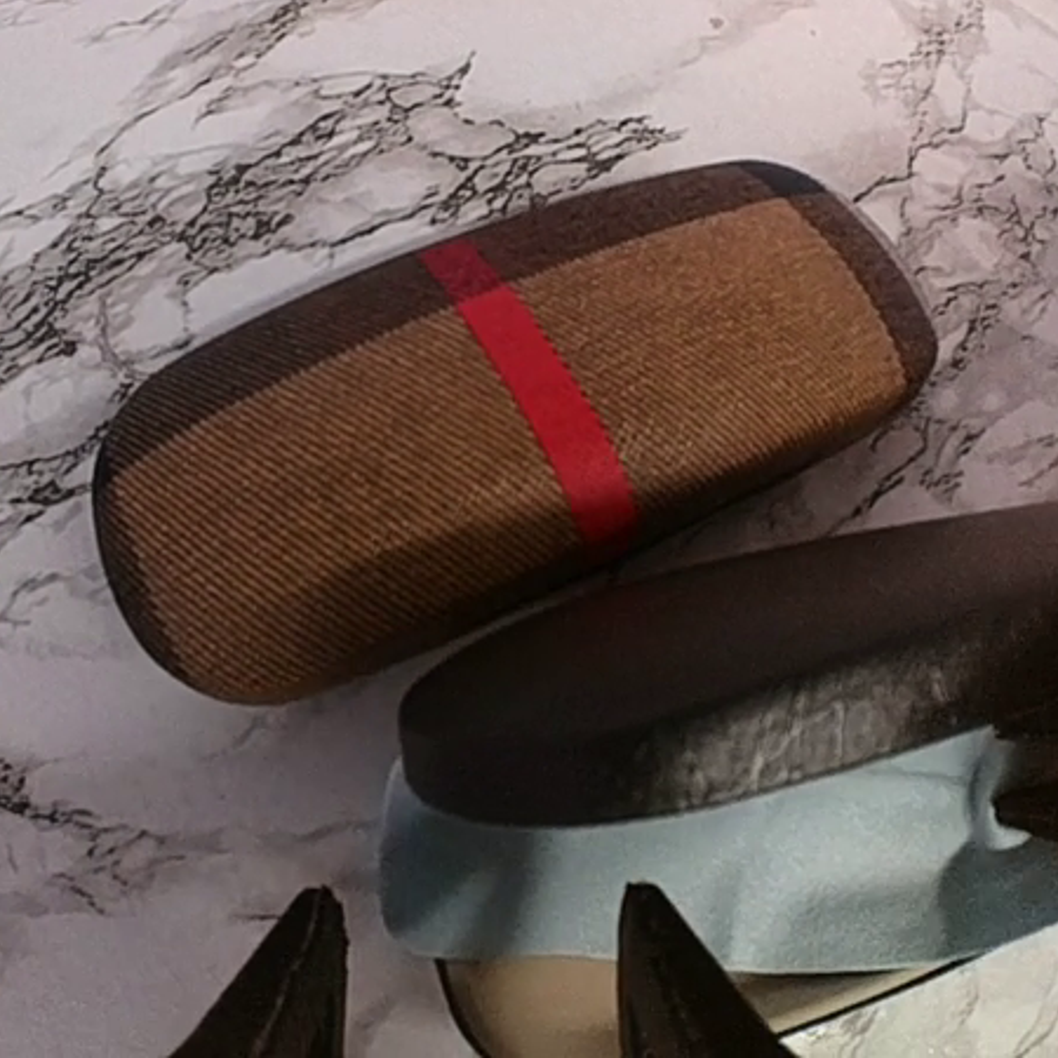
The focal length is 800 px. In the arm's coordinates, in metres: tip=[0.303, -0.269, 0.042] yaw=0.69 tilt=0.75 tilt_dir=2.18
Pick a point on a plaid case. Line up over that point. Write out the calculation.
Plaid case: at (506, 459)
Going straight down, the gripper lands at: (471, 897)
Gap right in the image ~ 0.004 m
Gap up in the image ~ 0.061 m
Image right, in the arm's axes = (cos(yaw), sin(yaw)) = (cos(0.69), sin(0.69)) = (0.771, 0.637)
Image up, in the arm's axes = (-sin(yaw), cos(yaw)) = (-0.637, 0.771)
Move = gap right * image right + gap up * image up = 0.004 * (0.771, 0.637) + 0.061 * (-0.637, 0.771) = (-0.036, 0.050) m
Goal = tip + move = (0.303, -0.269) + (-0.036, 0.050) = (0.267, -0.219) m
Distance to move = sqrt((-0.036)**2 + 0.050**2) = 0.062 m
Already lined up (within 0.02 m)? 0.062 >= 0.02, so no
